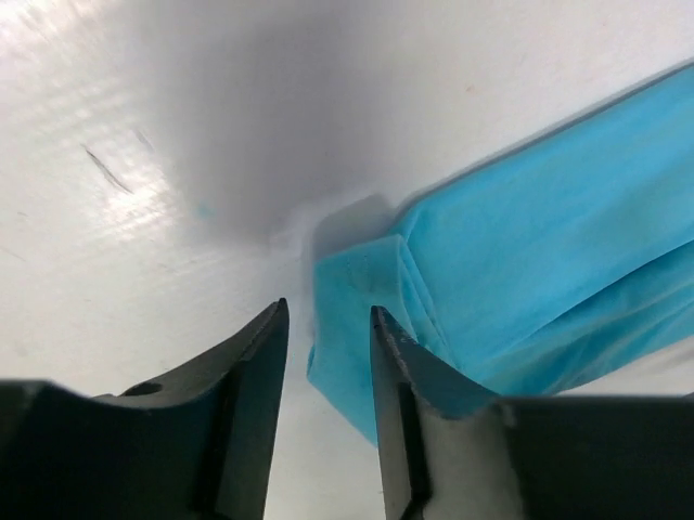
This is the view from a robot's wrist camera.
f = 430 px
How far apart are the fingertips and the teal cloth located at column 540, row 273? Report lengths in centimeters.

approximately 12.2 centimeters

